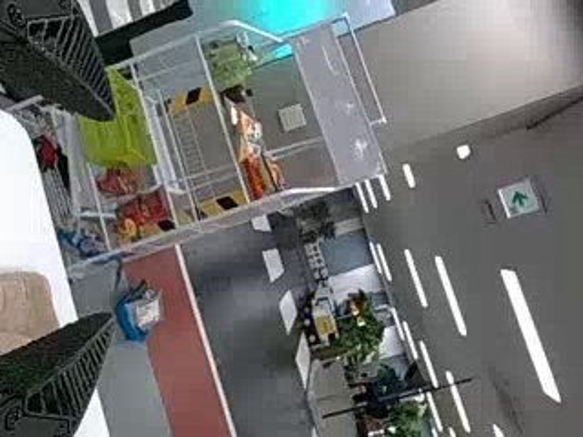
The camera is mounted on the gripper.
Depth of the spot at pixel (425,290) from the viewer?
Approx. 7557 millimetres.

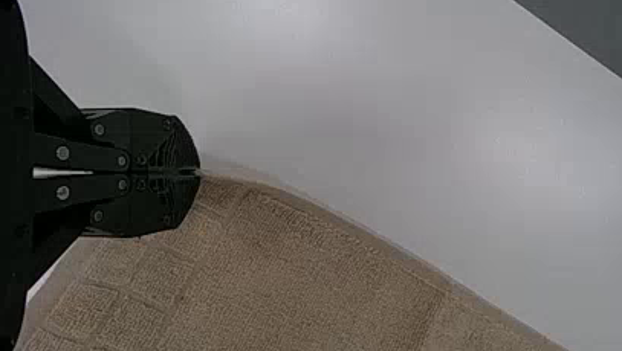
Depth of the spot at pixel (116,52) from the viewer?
Approx. 211 millimetres.

